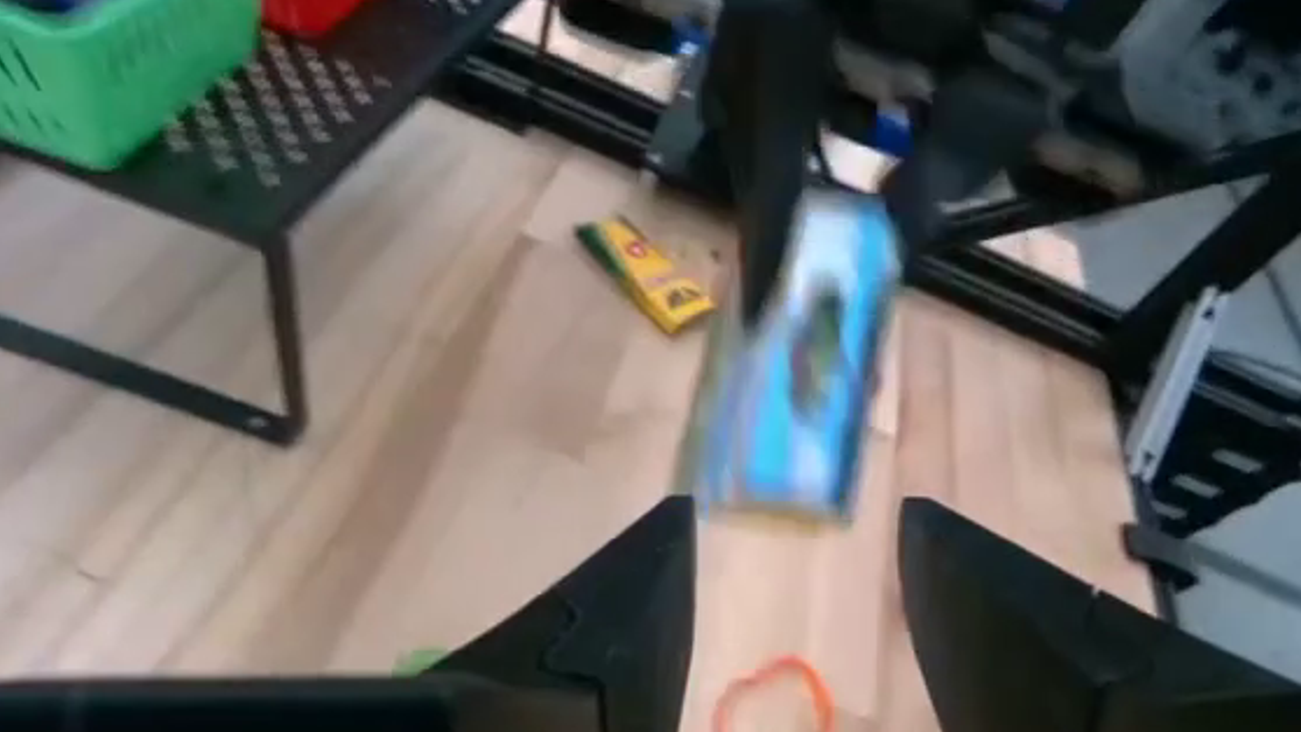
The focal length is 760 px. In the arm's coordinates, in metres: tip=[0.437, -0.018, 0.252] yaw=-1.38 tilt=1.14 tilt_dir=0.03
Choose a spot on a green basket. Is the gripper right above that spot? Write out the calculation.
Green basket: at (99, 71)
Spot straight below the gripper: below the image
Offset right in the image ≈ -0.183 m
Offset up in the image ≈ 0.154 m
Image right, in the arm's axes = (cos(yaw), sin(yaw)) = (cos(-1.38), sin(-1.38)) = (0.190, -0.982)
Image up, in the arm's axes = (-sin(yaw), cos(yaw)) = (0.982, 0.190)
Move = offset right × image right + offset up × image up = -0.183 × (0.190, -0.982) + 0.154 × (0.982, 0.190) = (0.116, 0.209) m
Goal = tip + move = (0.437, -0.018) + (0.116, 0.209) = (0.553, 0.191) m
Length of the move = √(0.116² + 0.209²) = 0.239 m
Lined up (within 0.02 m)? 0.239 ≥ 0.02, so no
